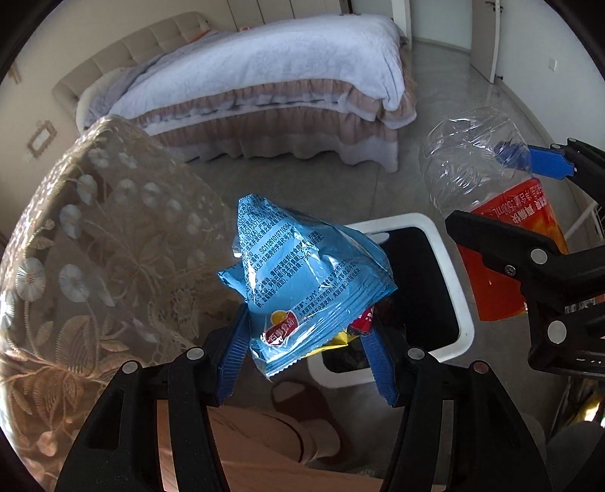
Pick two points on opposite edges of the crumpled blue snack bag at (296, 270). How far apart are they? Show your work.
Real size: about 7.4 cm
Endpoints: (250, 194), (336, 335)
Size in the image = sqrt((336 - 250)^2 + (335 - 194)^2) = 165 px
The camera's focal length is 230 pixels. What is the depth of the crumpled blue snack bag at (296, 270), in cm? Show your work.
Depth = focal length * real size / size in the image = 230 * 7.4 / 165 = 10.3 cm
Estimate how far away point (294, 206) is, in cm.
74.0
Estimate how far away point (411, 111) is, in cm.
46.4
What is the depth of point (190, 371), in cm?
6.2
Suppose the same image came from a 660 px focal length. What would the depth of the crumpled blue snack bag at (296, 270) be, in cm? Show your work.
Depth = focal length * real size / size in the image = 660 * 7.4 / 165 = 29.6 cm
